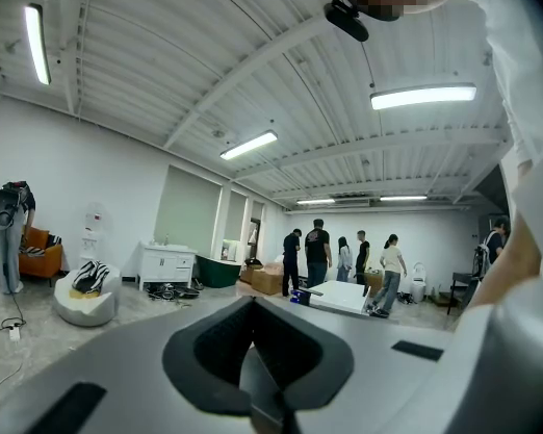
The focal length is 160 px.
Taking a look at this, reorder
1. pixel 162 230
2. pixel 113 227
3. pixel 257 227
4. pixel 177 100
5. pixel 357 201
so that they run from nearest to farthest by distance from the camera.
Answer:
1. pixel 177 100
2. pixel 113 227
3. pixel 162 230
4. pixel 357 201
5. pixel 257 227

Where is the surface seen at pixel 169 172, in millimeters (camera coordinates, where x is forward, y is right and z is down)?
(2846, -2142, -975)

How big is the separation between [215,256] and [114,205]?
8.284 ft

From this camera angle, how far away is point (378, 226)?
416.6 centimetres

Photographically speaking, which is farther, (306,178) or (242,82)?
(306,178)

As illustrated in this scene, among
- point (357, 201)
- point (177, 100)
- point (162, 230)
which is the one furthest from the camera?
point (357, 201)

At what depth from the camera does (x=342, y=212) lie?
471.1 cm

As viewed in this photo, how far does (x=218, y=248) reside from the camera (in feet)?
12.498

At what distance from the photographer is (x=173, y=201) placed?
115.16 inches

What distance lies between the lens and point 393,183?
3.230 m

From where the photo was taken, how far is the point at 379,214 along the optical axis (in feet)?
13.726

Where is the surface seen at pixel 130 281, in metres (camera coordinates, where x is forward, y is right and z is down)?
(2.073, -2.552, 1.192)

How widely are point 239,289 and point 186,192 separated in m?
2.500

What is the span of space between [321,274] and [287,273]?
78.4cm

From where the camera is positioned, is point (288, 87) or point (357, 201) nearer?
point (288, 87)

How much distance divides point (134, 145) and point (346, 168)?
169.66 inches

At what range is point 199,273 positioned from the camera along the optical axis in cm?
308.9

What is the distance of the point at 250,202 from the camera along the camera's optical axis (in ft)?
15.625

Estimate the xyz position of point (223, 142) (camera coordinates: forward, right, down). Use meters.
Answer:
(2.687, -0.874, -1.412)

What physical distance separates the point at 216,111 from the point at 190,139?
0.985 m

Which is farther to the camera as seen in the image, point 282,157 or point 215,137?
point 282,157

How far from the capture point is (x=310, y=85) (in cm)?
149.7

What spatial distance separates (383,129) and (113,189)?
4.457 meters
